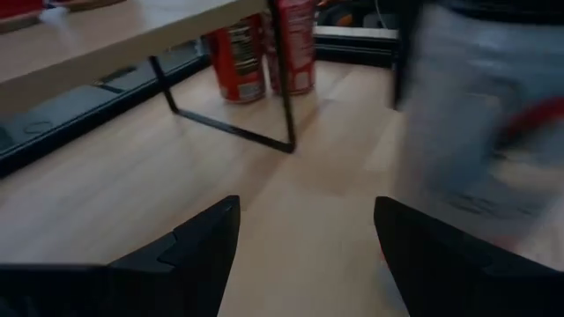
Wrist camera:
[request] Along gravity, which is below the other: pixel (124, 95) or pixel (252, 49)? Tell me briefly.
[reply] Pixel (124, 95) is lower.
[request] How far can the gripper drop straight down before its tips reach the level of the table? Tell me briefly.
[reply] I'd estimate 3.6 in.
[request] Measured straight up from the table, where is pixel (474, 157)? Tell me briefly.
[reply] It's 3.9 in up.
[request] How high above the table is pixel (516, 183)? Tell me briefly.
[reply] Its height is 3.6 in.
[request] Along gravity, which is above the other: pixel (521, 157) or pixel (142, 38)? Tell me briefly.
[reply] It's pixel (142, 38).
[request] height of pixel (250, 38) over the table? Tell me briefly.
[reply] It's 3.2 in up.
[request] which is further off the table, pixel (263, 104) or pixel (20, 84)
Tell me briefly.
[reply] Pixel (20, 84) is higher.
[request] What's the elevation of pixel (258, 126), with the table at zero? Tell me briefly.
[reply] Its height is 0.0 in.
